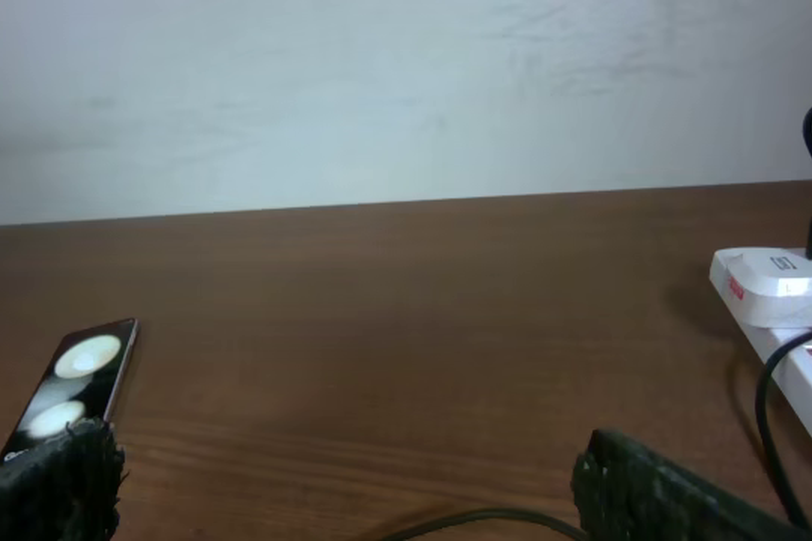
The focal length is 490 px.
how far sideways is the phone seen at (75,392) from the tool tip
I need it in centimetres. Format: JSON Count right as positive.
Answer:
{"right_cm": -22.3}
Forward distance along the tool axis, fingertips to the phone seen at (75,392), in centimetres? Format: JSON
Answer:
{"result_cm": 23.7}
